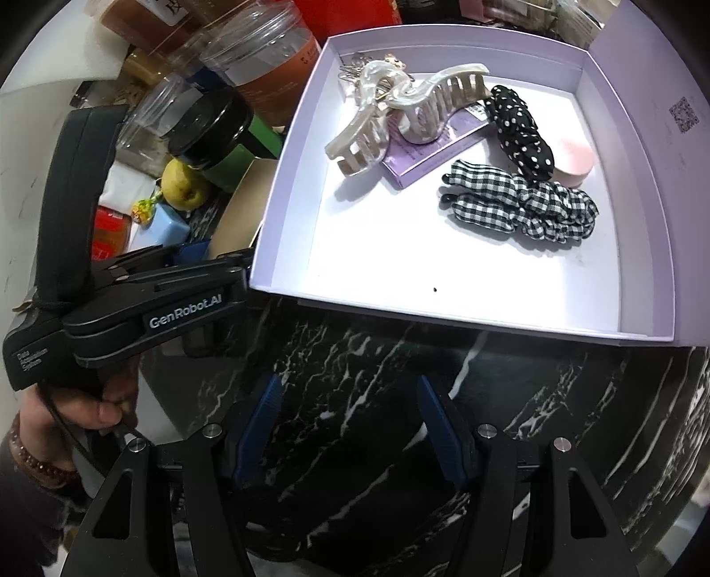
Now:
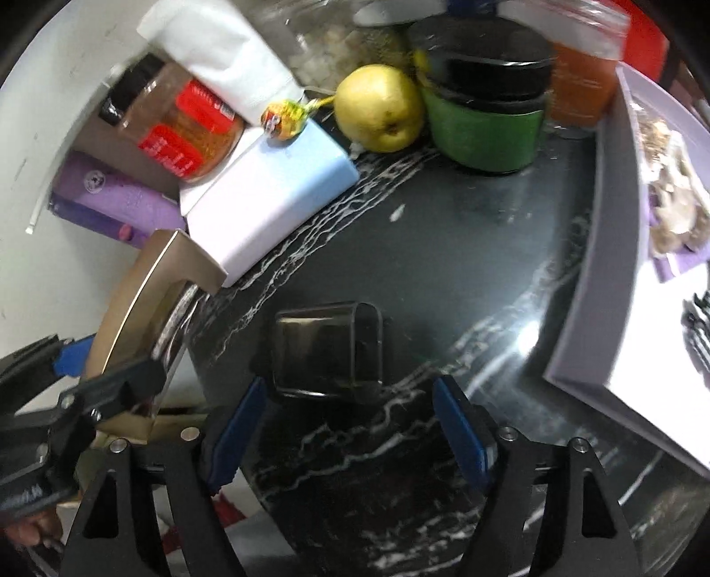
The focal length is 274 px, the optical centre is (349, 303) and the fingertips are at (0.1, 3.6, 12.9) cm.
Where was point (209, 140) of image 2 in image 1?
[112, 236]
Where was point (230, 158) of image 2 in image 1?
[129, 242]
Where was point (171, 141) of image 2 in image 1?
[93, 245]
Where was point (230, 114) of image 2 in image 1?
[119, 216]
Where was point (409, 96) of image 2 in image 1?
[188, 173]
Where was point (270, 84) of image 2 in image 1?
[132, 190]
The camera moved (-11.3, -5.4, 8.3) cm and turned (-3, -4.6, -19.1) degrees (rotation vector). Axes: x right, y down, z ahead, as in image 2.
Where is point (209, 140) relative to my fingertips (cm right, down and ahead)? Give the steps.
In image 1: (112, 236)
Lens distortion: too large to triangulate
Estimated depth ≈ 14.9 cm
Right of the camera ≈ -9.9 cm
Down from the camera ≈ -11.4 cm
Offset = (right, down, depth) - fingertips = (-9.9, -11.4, 14.9) - (0.1, 3.6, 12.9) = (-10.0, -15.0, 2.0) cm
Between the fingers? no
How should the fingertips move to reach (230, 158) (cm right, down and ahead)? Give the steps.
In image 1: (129, 242)
Lens distortion: too large to triangulate
Estimated depth ≈ 16.9 cm
Right of the camera ≈ -8.9 cm
Down from the camera ≈ -10.7 cm
Offset = (right, down, depth) - fingertips = (-8.9, -10.7, 16.9) - (0.1, 3.6, 12.9) = (-9.0, -14.3, 4.0) cm
Between the fingers? no
